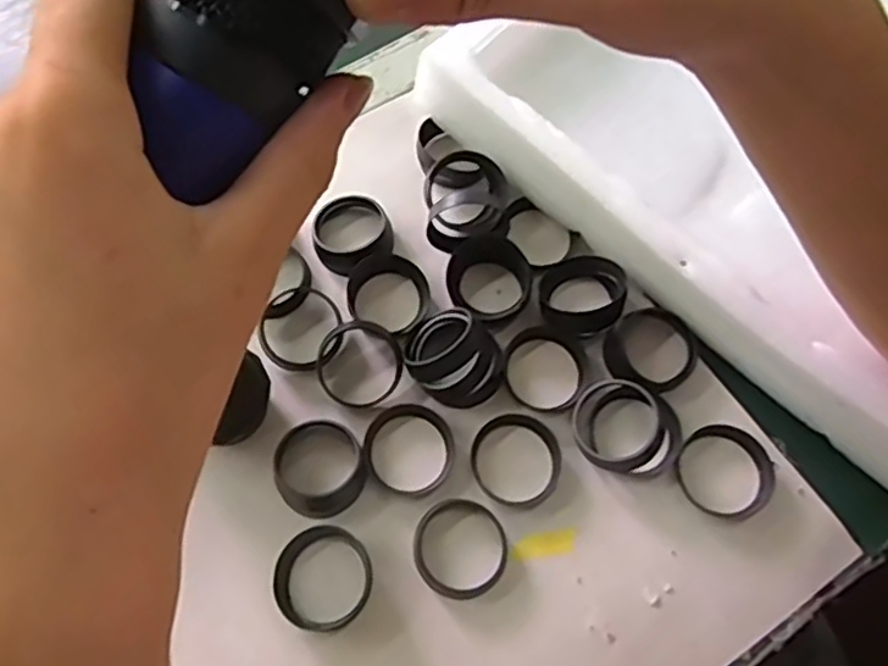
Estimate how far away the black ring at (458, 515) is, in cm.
34.6
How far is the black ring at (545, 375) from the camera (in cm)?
38.3
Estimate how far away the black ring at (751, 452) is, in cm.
35.9
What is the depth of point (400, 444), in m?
0.360
